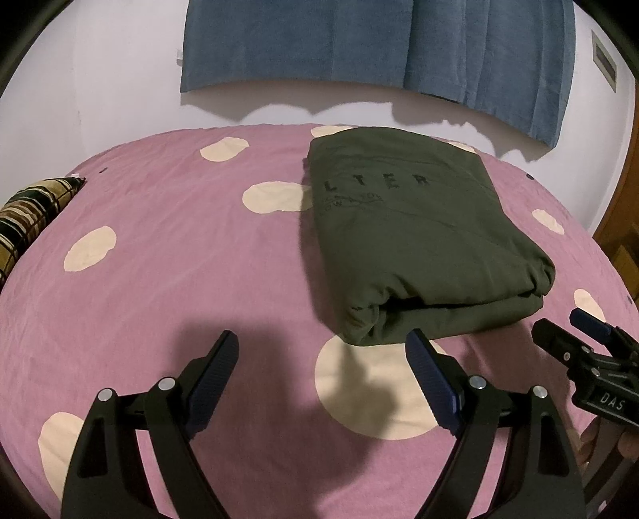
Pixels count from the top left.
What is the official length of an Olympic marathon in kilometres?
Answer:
An Olympic marathon is 42.195 kilometres long.
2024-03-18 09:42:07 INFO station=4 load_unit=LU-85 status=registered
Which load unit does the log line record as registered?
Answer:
LU-85
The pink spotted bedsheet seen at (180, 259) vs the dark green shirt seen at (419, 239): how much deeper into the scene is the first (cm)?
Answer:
6 centimeters.
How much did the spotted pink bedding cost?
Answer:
The photo cannot show its price.
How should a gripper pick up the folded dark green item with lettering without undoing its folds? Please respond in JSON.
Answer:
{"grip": "pinch all the folded layers together along one edge", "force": "gentle but firm", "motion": "lift slowly and keep it level"}
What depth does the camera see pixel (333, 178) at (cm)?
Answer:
22 centimeters.
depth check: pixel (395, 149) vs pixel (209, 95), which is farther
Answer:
Pixel (209, 95).
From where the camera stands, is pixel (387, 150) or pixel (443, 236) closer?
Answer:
Pixel (443, 236).
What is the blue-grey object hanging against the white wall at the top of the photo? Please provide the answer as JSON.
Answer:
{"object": "curtain"}
